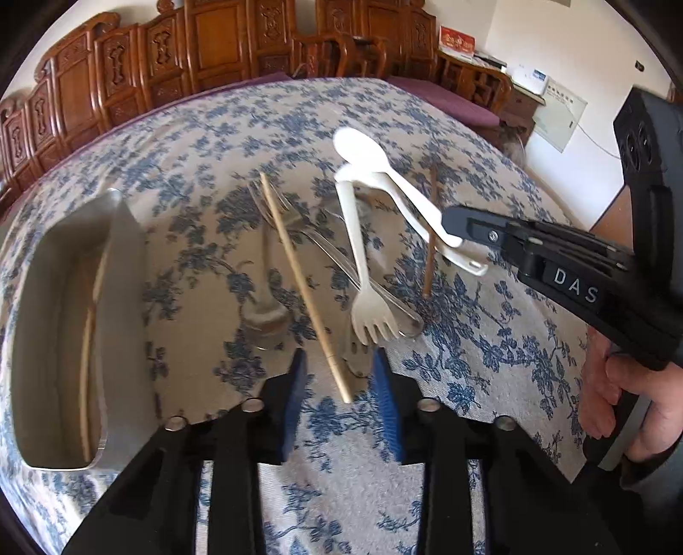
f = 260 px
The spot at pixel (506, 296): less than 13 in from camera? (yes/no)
yes
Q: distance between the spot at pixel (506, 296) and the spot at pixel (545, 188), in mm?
1734 mm
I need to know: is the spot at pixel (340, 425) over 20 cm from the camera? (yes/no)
no
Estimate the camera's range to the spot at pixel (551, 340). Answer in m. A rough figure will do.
0.17 m
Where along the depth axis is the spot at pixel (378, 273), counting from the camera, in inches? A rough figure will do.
7 in
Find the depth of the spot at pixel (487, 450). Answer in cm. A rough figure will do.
6 cm
